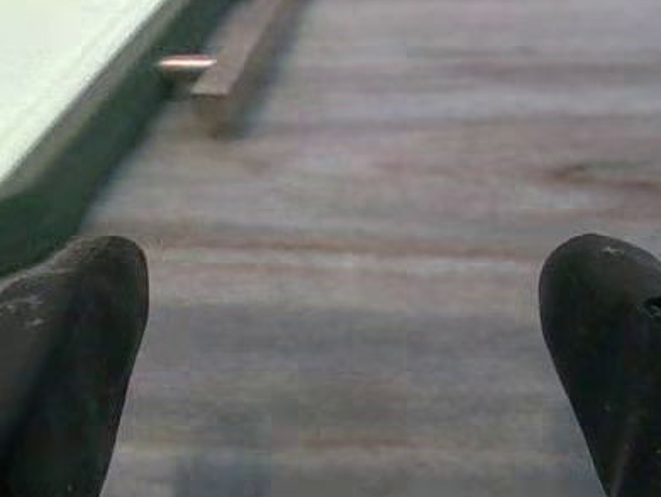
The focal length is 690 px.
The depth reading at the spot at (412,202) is 177 mm.
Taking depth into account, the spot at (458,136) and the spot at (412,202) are 33 mm apart.
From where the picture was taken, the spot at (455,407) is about 132 mm away.
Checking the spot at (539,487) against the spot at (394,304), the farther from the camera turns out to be the spot at (394,304).
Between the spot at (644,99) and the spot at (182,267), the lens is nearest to the spot at (182,267).
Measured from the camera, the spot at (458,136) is 198 mm away.
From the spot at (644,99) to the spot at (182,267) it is 146 mm.
